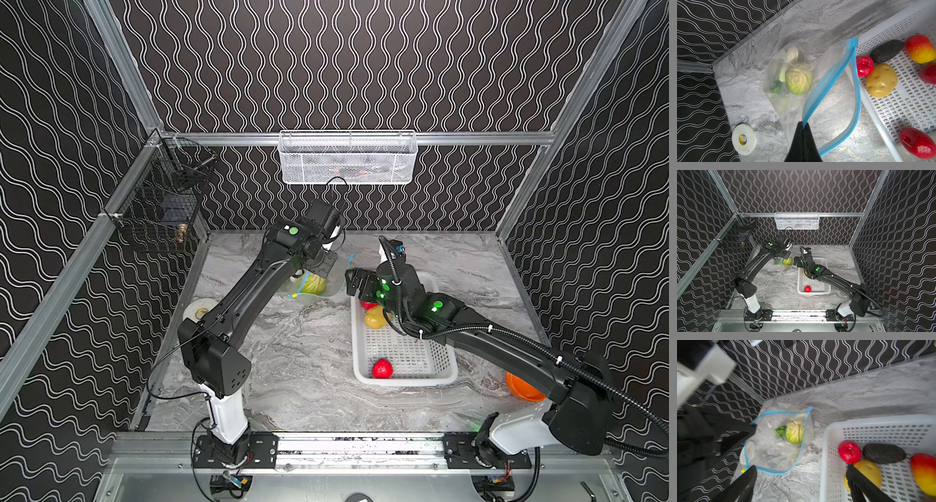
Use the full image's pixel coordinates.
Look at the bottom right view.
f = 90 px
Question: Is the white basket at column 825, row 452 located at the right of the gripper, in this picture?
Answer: Yes

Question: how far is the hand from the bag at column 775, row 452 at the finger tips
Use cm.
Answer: 39 centimeters

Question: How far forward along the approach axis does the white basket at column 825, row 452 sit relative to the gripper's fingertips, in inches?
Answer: 4 inches

